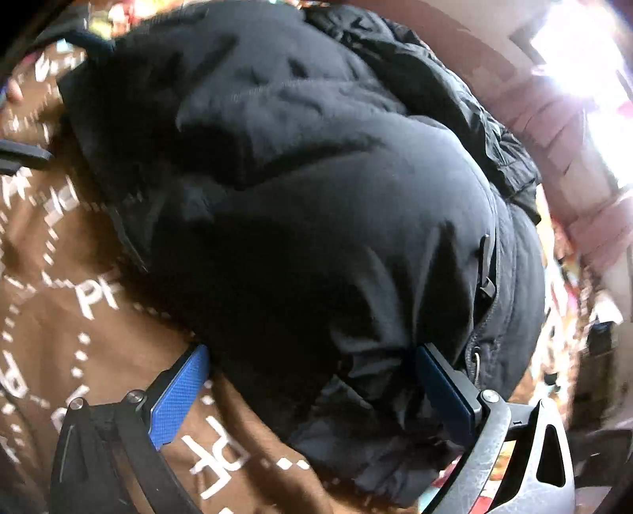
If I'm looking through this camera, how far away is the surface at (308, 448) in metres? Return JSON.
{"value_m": 0.088}
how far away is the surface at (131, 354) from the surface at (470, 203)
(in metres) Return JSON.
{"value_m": 0.189}
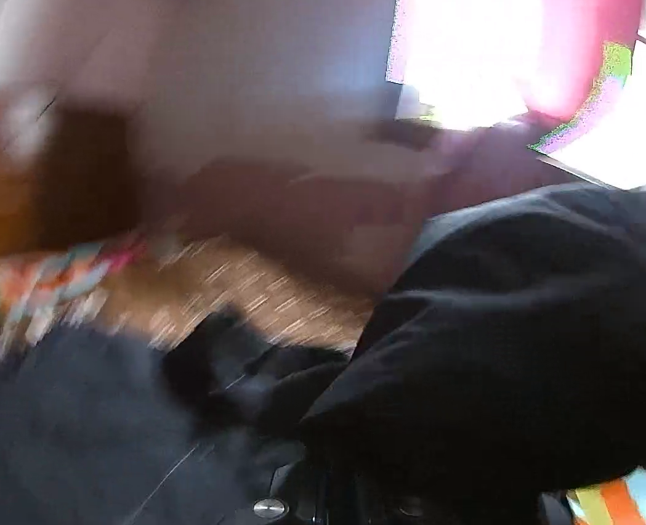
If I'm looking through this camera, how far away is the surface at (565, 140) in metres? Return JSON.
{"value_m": 0.830}
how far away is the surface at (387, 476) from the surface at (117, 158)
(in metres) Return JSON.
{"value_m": 1.363}
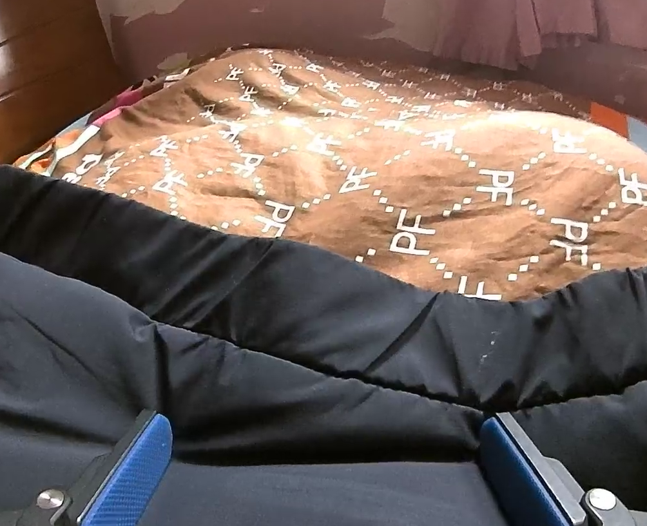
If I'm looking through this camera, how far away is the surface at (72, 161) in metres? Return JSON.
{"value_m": 0.531}
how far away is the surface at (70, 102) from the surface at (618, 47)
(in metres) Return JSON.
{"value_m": 1.339}
